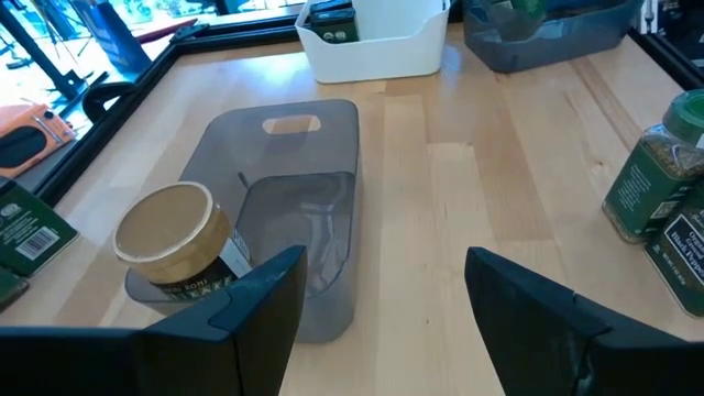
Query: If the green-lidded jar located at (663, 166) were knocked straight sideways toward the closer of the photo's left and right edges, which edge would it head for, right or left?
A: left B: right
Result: B: right
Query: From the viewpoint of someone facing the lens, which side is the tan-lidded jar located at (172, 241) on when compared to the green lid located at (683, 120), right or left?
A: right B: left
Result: A: right
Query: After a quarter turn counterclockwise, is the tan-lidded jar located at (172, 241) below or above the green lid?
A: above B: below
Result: B: below
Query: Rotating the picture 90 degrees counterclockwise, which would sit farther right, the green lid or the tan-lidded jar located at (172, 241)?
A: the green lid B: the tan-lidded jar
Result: B: the tan-lidded jar
